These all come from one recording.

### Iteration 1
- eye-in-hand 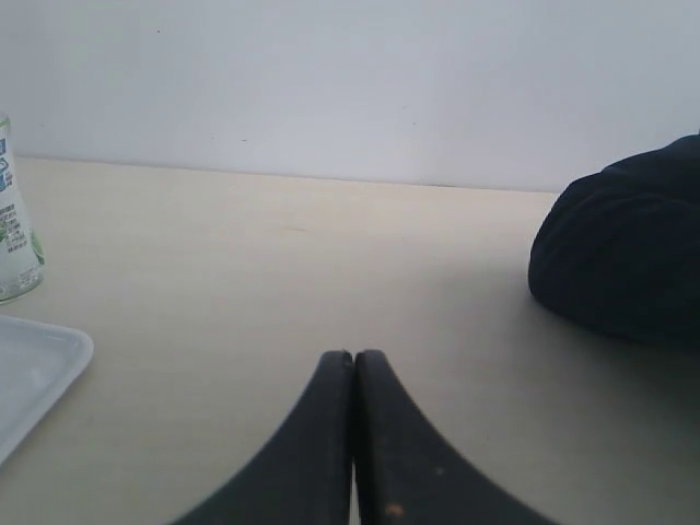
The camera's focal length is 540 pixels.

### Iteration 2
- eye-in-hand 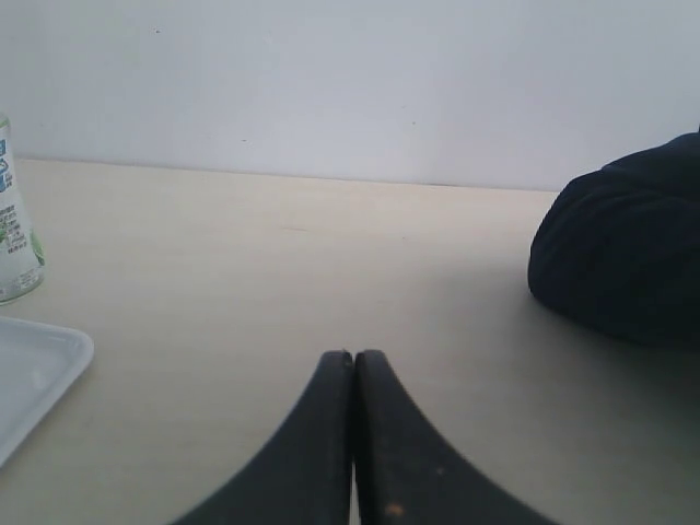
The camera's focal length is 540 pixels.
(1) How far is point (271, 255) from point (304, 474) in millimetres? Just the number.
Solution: 461
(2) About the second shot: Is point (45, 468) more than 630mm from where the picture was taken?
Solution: Nope.
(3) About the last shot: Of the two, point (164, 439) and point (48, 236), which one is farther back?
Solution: point (48, 236)
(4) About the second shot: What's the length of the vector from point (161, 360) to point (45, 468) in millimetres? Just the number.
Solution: 100
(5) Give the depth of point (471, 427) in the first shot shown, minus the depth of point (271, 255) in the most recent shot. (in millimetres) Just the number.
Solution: -165
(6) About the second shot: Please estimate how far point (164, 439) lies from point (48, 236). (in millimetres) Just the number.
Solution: 285
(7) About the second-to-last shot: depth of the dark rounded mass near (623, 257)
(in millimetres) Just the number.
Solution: 409
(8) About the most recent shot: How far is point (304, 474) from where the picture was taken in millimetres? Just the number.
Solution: 72
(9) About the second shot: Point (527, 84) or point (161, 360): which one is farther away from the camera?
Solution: point (527, 84)
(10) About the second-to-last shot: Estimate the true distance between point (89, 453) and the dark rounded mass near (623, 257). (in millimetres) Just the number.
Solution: 387
